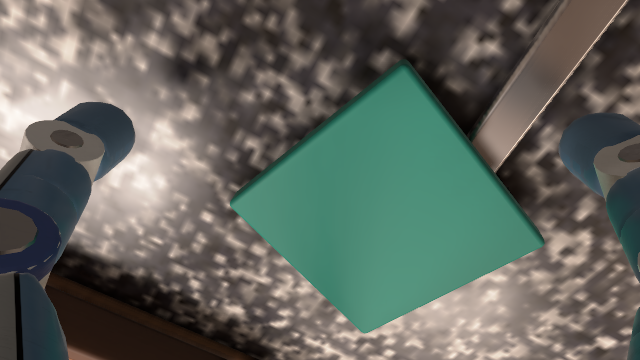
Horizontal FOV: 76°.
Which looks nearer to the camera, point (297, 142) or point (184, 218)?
point (297, 142)

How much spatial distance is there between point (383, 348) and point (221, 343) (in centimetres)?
8.0

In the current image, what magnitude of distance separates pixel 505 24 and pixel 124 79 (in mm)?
123

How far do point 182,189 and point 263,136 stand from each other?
41 mm

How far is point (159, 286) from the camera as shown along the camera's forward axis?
18.7cm

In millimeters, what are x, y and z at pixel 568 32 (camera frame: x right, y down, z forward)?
(71, -42, 117)

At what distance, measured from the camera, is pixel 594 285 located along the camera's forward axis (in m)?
0.168

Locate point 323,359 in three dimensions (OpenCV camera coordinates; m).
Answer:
(0.002, 0.089, 0.204)

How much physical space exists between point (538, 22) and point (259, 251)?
12.9cm

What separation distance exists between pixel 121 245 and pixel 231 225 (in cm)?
5.1

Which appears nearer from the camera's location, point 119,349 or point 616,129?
point 616,129

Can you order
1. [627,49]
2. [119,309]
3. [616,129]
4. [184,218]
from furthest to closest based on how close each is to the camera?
[119,309] > [184,218] > [627,49] > [616,129]

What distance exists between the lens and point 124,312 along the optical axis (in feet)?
0.620

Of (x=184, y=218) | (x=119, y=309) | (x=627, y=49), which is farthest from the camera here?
(x=119, y=309)

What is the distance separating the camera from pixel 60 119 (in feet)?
0.329

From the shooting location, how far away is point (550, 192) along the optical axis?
14.8 cm

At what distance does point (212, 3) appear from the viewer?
125 millimetres

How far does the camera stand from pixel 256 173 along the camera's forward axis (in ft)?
0.504

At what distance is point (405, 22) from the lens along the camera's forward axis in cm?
12.4

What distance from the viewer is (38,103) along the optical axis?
5.74 inches

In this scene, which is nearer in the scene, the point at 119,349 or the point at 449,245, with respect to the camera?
the point at 449,245

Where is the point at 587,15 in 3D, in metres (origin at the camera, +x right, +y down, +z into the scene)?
(0.075, -0.046, 0.114)

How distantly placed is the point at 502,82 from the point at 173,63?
0.107m
